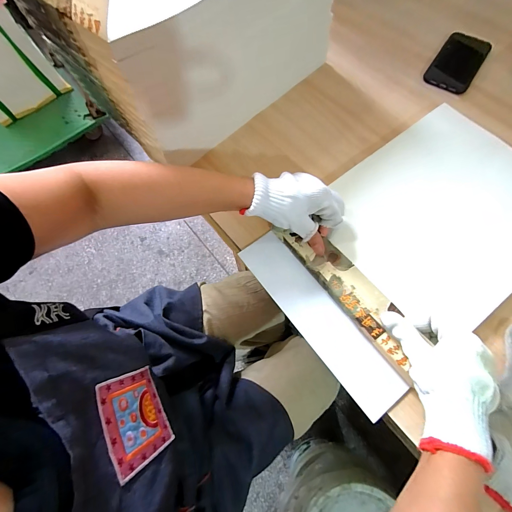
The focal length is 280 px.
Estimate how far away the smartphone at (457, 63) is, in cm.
51.3
